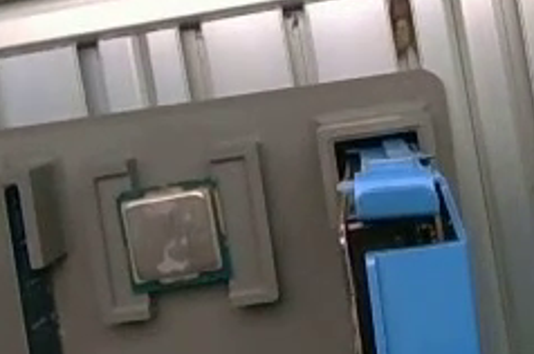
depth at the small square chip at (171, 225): 0.318 m
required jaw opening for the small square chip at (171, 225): 0.034 m
